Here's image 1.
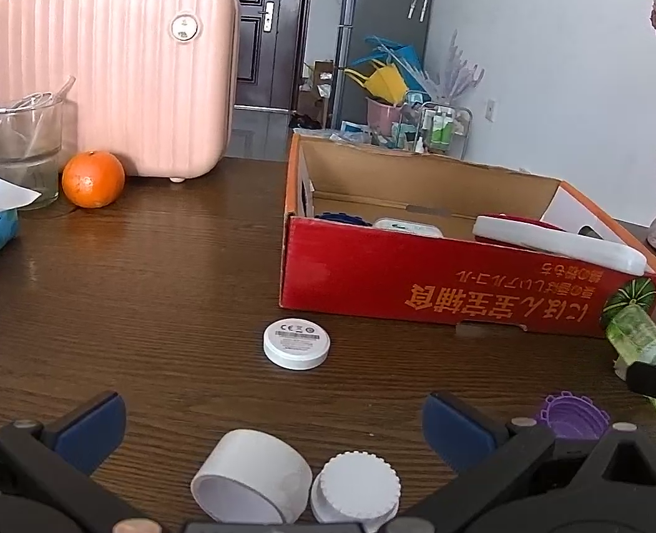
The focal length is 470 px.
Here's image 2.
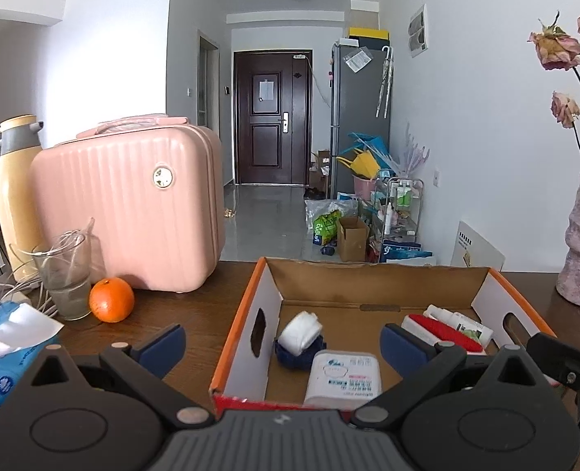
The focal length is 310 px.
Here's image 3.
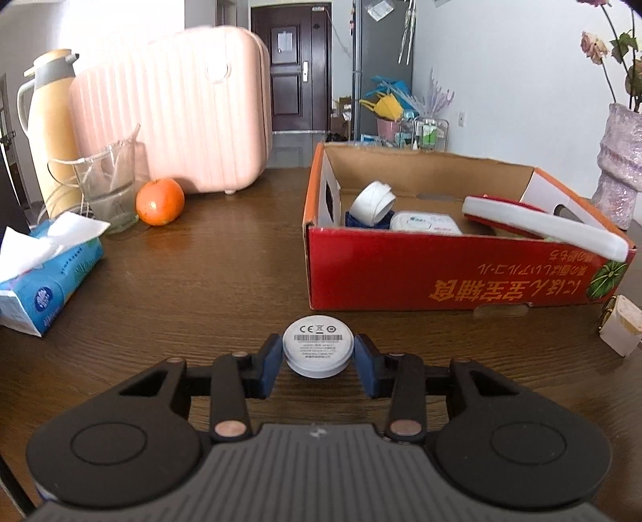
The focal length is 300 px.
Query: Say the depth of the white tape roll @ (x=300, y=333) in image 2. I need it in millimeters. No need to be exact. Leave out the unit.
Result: 283
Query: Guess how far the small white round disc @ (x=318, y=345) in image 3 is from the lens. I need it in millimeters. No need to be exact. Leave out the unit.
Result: 141
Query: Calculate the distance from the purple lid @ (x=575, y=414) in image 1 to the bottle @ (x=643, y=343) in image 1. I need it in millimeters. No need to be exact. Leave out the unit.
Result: 67
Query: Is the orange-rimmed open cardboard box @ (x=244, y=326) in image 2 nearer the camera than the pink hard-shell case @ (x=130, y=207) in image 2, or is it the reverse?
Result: orange-rimmed open cardboard box
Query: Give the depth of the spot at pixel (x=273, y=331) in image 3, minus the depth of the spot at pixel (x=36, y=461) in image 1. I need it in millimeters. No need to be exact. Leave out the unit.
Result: 136
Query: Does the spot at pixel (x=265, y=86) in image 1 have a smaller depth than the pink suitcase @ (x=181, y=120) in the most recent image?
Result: No
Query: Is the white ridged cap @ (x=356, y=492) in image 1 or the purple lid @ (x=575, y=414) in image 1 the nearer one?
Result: white ridged cap
